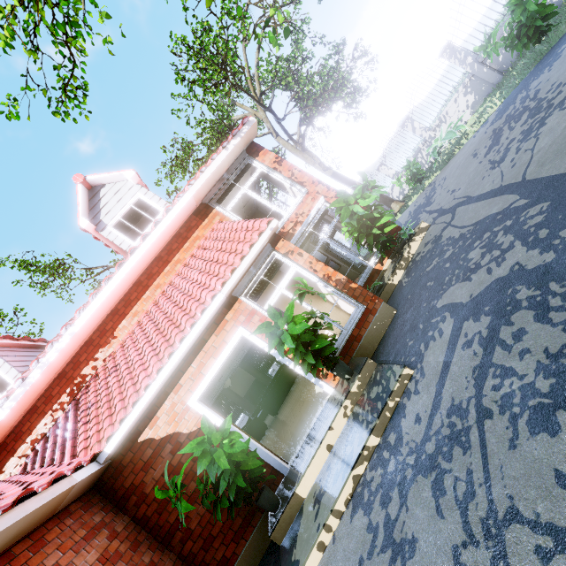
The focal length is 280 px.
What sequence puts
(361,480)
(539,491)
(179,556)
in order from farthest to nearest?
(179,556), (361,480), (539,491)

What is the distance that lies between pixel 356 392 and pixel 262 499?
7.23 ft

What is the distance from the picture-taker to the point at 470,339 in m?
3.06

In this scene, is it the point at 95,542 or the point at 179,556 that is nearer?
the point at 95,542

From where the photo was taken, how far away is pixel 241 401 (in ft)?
54.4

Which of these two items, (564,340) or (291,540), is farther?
(291,540)

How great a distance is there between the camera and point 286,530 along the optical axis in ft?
13.5

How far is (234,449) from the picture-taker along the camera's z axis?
3.98m

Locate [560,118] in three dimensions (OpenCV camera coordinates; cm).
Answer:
(417, -248, 426)

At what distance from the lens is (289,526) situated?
413 centimetres

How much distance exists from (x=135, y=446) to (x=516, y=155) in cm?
863

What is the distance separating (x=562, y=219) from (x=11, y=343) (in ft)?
39.8

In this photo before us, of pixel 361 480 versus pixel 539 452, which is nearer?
pixel 539 452

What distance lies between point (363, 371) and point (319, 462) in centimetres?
154

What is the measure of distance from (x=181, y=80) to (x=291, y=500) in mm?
11990

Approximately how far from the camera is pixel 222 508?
197 inches

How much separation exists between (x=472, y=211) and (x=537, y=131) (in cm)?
151

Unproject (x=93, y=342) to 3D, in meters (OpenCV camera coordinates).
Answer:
(-5.12, 1.61, 7.64)

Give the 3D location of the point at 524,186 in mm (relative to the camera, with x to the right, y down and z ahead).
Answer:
(3429, -1373, 4012)

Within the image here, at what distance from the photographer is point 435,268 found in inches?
213

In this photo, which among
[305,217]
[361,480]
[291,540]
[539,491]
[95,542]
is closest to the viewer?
[539,491]

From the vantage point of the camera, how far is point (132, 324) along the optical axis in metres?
7.81

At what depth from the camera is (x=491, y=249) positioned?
12.5 ft
